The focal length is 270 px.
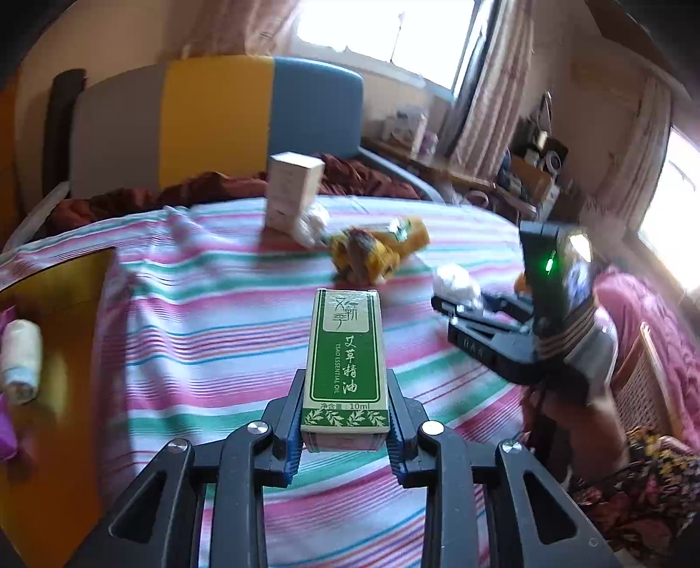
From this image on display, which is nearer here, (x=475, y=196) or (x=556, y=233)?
(x=556, y=233)

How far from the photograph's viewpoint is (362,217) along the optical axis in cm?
42.8

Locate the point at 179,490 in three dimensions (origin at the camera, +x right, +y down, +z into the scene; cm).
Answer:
(-4.1, 4.6, 4.5)

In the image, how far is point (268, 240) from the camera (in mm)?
314

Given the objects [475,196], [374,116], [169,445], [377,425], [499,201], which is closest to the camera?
[169,445]

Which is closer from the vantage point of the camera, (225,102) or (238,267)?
(238,267)

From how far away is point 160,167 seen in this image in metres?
0.635

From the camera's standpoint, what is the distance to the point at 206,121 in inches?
24.61

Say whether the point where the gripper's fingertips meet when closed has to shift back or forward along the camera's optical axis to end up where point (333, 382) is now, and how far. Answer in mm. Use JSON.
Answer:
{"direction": "back", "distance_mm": 36}

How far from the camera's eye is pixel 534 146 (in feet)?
5.441

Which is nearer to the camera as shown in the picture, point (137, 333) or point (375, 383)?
point (375, 383)

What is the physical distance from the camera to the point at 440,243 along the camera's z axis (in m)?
0.428

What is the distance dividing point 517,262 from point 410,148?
3.080 feet

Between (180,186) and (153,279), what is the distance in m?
0.253

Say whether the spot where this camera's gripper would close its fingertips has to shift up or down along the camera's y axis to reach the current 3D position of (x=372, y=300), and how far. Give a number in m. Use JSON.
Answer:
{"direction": "up", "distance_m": 0.037}

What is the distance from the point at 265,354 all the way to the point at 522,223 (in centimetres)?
20.0

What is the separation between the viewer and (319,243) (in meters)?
0.318

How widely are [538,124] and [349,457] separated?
2184 mm

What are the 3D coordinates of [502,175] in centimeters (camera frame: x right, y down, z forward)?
(107.5, -88.1, 144.7)

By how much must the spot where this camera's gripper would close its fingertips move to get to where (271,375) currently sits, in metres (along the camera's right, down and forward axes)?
(-0.051, 0.015, 0.051)

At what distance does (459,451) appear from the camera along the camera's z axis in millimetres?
63

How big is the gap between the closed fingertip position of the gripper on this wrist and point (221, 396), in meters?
0.090

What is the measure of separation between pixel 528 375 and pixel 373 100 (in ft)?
4.759

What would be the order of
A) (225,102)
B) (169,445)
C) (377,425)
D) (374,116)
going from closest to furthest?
(169,445) → (377,425) → (225,102) → (374,116)

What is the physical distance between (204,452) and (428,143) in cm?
157.5

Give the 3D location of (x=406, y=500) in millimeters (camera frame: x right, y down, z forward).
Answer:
(38, 120, 130)

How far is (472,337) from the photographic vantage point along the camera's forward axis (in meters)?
0.174
